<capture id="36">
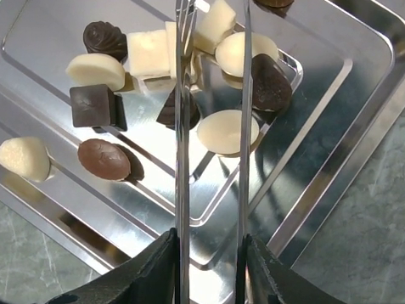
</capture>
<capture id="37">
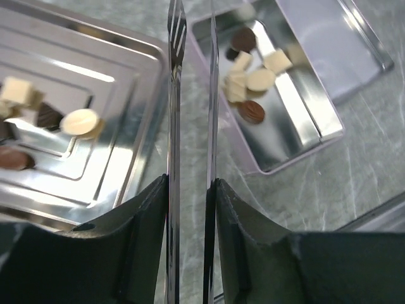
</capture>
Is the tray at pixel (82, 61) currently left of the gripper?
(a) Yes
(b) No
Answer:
a
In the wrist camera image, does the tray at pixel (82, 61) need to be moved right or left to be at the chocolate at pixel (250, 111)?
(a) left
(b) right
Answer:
b
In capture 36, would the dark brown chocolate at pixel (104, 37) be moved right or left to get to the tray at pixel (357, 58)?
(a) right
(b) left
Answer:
a
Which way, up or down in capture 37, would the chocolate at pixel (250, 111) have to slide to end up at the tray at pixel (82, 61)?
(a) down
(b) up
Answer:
b
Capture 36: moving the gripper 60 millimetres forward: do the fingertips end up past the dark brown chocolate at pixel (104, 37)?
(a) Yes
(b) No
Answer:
b
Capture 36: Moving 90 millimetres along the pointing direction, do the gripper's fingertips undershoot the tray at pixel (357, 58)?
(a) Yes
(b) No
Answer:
a
